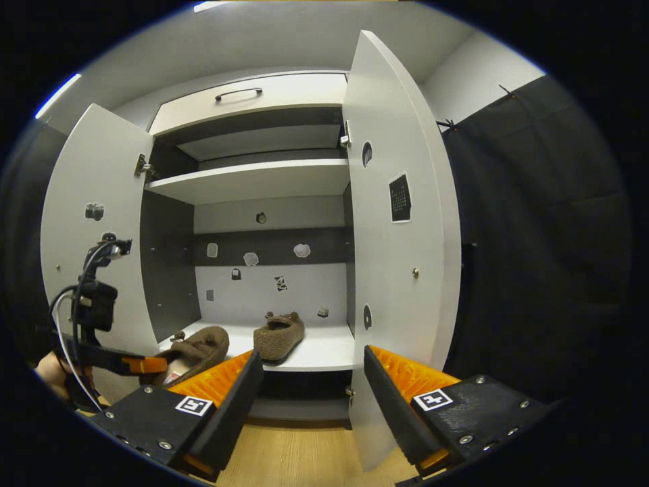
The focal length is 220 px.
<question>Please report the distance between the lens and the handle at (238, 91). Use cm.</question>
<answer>around 39.2 centimeters</answer>
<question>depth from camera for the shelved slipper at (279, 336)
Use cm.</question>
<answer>around 39.8 centimeters</answer>
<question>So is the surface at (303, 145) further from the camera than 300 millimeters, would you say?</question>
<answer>yes</answer>
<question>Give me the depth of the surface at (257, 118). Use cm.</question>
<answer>around 43.7 centimeters</answer>
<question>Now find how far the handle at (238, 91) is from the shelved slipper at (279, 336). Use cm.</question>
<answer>around 67.7 centimeters</answer>
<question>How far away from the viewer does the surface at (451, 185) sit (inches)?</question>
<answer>around 4.6 inches</answer>
